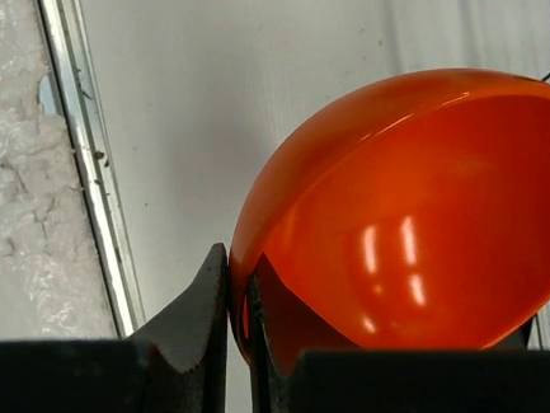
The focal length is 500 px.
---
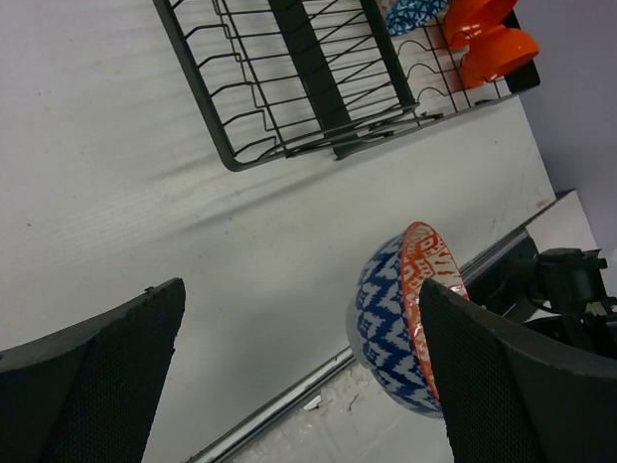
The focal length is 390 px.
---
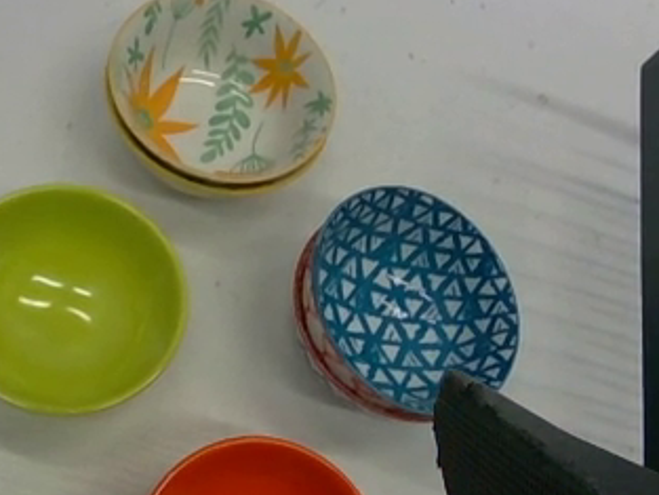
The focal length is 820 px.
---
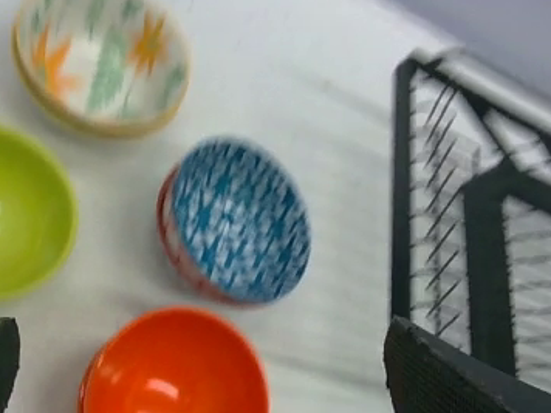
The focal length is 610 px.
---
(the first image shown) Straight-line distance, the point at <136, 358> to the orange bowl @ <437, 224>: sixteen centimetres.
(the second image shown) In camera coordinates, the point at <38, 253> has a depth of thirty-two centimetres.
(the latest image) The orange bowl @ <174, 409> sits thirty-seven centimetres from the camera.
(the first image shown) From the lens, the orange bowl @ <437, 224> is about eighteen centimetres away.
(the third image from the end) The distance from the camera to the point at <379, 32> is thirty-eight centimetres.
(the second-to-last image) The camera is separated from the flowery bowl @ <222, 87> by forty-eight centimetres.
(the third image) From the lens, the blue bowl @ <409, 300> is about forty-six centimetres away.
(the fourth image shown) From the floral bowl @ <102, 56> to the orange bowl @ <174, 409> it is twenty-seven centimetres.
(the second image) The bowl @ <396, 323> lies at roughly eighteen centimetres from the camera.
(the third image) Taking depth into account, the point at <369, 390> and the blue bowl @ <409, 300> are nine centimetres apart.
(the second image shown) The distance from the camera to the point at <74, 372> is eight centimetres.
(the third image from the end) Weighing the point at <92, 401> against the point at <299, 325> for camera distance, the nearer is the point at <92, 401>.
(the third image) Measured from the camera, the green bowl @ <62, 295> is thirty-nine centimetres away.
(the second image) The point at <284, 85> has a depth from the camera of forty-five centimetres.
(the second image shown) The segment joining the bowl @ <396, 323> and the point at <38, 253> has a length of twenty-nine centimetres.
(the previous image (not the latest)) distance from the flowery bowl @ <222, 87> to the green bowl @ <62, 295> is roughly sixteen centimetres
